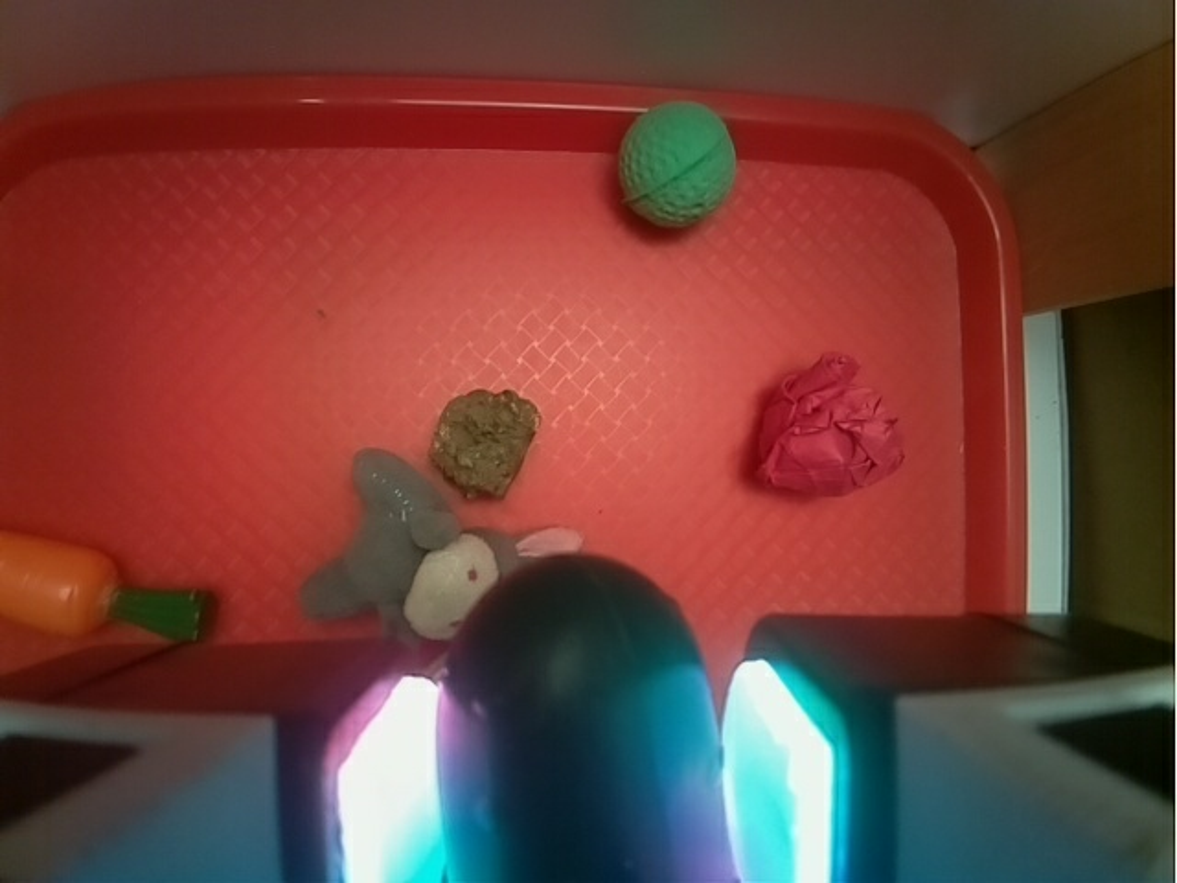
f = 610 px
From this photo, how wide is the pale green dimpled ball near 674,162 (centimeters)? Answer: 3.8 centimeters
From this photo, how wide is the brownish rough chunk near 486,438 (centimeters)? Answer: 2.9 centimeters
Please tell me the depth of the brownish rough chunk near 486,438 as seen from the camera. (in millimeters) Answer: 190 millimeters
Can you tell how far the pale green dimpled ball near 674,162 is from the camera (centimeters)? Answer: 18.6 centimeters
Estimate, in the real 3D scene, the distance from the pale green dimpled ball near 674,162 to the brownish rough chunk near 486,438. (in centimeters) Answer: 10.4 centimeters
